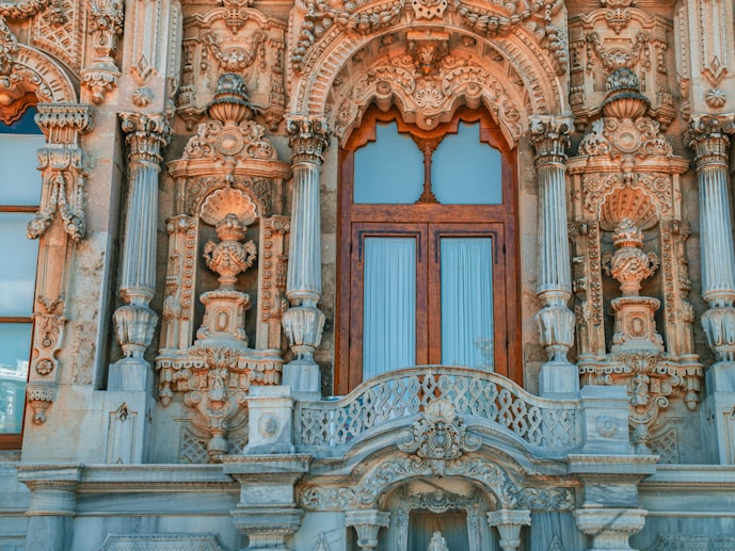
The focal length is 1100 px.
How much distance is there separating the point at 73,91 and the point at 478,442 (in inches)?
293

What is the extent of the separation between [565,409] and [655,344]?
2.66 meters

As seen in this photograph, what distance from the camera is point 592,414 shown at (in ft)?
39.3

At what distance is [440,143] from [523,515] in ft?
20.2

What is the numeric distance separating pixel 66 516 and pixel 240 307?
12.3 ft

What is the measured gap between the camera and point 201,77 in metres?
15.8

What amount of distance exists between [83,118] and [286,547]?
6.48m

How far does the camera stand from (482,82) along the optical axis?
15.7m

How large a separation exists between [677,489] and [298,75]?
24.4 feet

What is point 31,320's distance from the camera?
47.9ft

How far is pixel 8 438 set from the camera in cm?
1431

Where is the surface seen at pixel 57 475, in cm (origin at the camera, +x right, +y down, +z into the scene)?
(-336, 217, 1217)

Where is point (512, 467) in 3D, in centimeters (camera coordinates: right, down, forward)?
(157, 208, 1186)

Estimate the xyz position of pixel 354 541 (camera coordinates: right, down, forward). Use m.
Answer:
(-0.14, 2.92, 12.11)

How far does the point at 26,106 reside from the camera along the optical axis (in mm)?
15635

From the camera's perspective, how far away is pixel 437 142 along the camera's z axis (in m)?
15.9

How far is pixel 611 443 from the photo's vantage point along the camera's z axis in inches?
466

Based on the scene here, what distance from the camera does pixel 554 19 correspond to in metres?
15.3
